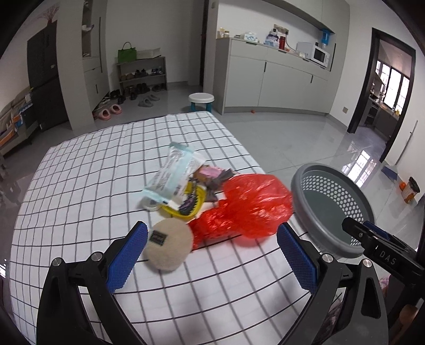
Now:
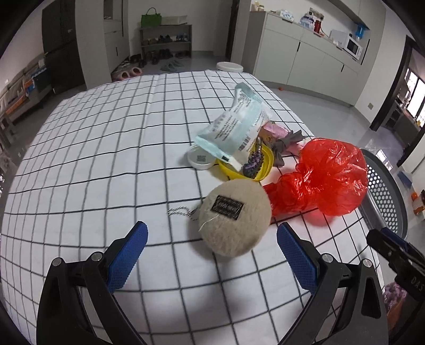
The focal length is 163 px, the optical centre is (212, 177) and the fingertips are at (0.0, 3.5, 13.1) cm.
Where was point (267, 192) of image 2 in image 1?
[190, 225]
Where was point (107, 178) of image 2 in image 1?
[90, 220]
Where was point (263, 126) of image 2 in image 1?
[197, 171]
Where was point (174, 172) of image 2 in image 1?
[134, 214]
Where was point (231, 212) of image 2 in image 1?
[159, 241]
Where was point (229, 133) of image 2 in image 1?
[165, 185]
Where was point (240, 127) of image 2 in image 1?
[172, 178]
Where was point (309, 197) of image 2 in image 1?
[220, 227]
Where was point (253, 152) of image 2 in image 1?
[189, 194]
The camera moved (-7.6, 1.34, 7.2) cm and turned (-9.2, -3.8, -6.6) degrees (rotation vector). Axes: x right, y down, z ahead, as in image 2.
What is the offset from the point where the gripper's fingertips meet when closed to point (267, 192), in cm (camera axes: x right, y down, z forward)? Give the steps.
Same point in image 1: (190, 225)
Lens distortion: small
With the camera's turn undone = (190, 225) rotated by (9.2, 3.8, 6.6) degrees = (198, 195)
Parallax in x = 198 - 267 = -69 px
Pixels from centre = 198 - 212 = -14 px
Depth = (focal length * move right - pixels from centre * move ahead) / parallax = (163 * (-7.6) - (-14) * 7.2) / (-69) = (-1238.8 - (-100.8)) / (-69) = -1138 / (-69) = 16.5 cm
Right of the camera = (x - centre x) * depth / focal length = (267 - 212) * 16.5 / 163 = 5.6 cm
Down from the camera = (y - centre y) * depth / focal length = (192 - 177) * 16.5 / 163 = 1.5 cm
From the fingertips = (right, down, depth) - fingertips = (5.6, 1.5, 16.5) - (0.0, 3.5, 13.1) = (5.6, -2.0, 3.4) cm
Is that point where the fingertips would close? no
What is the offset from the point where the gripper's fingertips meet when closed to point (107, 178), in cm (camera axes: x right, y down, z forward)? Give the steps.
Same point in image 1: (90, 220)
Lens distortion: too large to triangulate
Depth by eye ~ 18.3 cm
Right of the camera ~ -13.9 cm
Down from the camera ~ 0.1 cm
From the fingertips = (right, down, depth) - fingertips = (-13.9, 0.1, 18.3) - (0.0, 3.5, 13.1) = (-13.9, -3.4, 5.2) cm
Is that point where the fingertips would close? no
